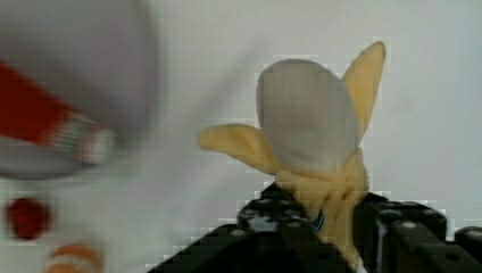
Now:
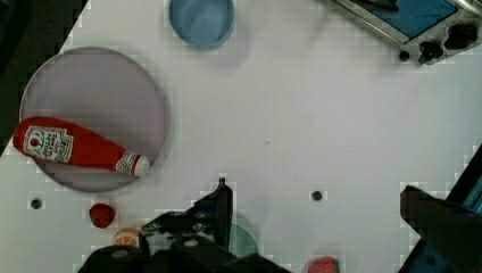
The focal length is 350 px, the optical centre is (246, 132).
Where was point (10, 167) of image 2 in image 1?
out of view
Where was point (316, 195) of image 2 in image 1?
out of view
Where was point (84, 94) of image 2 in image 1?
out of view
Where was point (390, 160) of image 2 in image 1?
hidden
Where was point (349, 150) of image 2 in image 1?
hidden
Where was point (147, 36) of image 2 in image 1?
out of view
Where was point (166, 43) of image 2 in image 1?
out of view
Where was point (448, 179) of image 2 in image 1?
out of view
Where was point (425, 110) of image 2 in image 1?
out of view
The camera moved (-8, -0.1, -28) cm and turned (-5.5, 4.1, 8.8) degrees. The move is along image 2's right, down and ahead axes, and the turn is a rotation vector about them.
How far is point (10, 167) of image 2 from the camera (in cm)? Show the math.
Match in image 1: out of view, so can't triangulate
Depth by eye: about 57.7 cm
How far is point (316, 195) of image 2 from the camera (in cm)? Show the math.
Match in image 1: out of view, so can't triangulate
Depth by eye: about 59.1 cm
